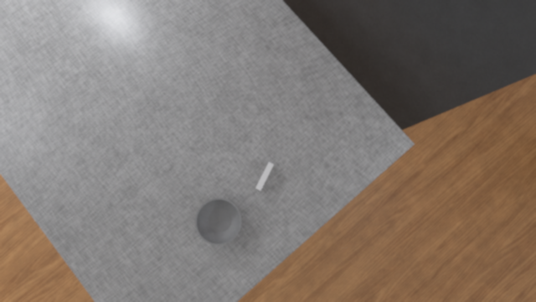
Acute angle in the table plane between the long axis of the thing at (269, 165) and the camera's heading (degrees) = 27°
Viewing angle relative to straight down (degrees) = 7°
